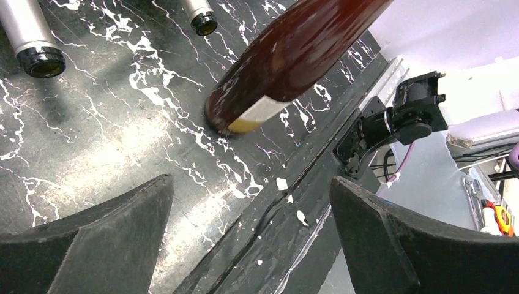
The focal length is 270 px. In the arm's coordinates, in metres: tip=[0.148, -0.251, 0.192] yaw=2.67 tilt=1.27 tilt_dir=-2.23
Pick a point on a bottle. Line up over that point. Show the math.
Bottle: pixel (305, 40)
Where the gripper would land: (171, 211)
Error right in the picture ≈ 0.058 m
Error up in the picture ≈ 0.129 m
Picture right, in the arm's axes = (cos(yaw), sin(yaw)) = (cos(2.67), sin(2.67)) = (-0.891, 0.454)
Picture up, in the arm's axes = (-sin(yaw), cos(yaw)) = (-0.454, -0.891)
Move = error right × picture right + error up × picture up = 0.058 × (-0.891, 0.454) + 0.129 × (-0.454, -0.891) = (-0.110, -0.089) m
New position = tip + move = (0.148, -0.251) + (-0.110, -0.089) = (0.038, -0.340) m
Length of the move = √((-0.110)² + (-0.089)²) = 0.141 m
Lined up before the move (within 0.02 m)? 0.141 ≥ 0.02, so no
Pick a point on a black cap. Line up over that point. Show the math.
Black cap: pixel (40, 59)
Where the gripper would land: (171, 211)
Error right in the picture ≈ -0.127 m
Error up in the picture ≈ 0.093 m
Picture right, in the arm's axes = (cos(yaw), sin(yaw)) = (cos(2.67), sin(2.67)) = (-0.891, 0.454)
Picture up, in the arm's axes = (-sin(yaw), cos(yaw)) = (-0.454, -0.891)
Move = error right × picture right + error up × picture up = -0.127 × (-0.891, 0.454) + 0.093 × (-0.454, -0.891) = (0.071, -0.141) m
New position = tip + move = (0.148, -0.251) + (0.071, -0.141) = (0.219, -0.392) m
Length of the move = √(0.071² + (-0.141)²) = 0.158 m
Lined up before the move (within 0.02 m)? 0.158 ≥ 0.02, so no
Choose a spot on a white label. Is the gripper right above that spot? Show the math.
White label: pixel (265, 108)
Where the gripper would land: (171, 211)
Error right in the picture ≈ 0.070 m
Error up in the picture ≈ 0.105 m
Picture right, in the arm's axes = (cos(yaw), sin(yaw)) = (cos(2.67), sin(2.67)) = (-0.891, 0.454)
Picture up, in the arm's axes = (-sin(yaw), cos(yaw)) = (-0.454, -0.891)
Move = error right × picture right + error up × picture up = 0.070 × (-0.891, 0.454) + 0.105 × (-0.454, -0.891) = (-0.110, -0.062) m
New position = tip + move = (0.148, -0.251) + (-0.110, -0.062) = (0.038, -0.313) m
Length of the move = √((-0.110)² + (-0.062)²) = 0.126 m
Lined up (within 0.02 m)? 0.126 ≥ 0.02, so no
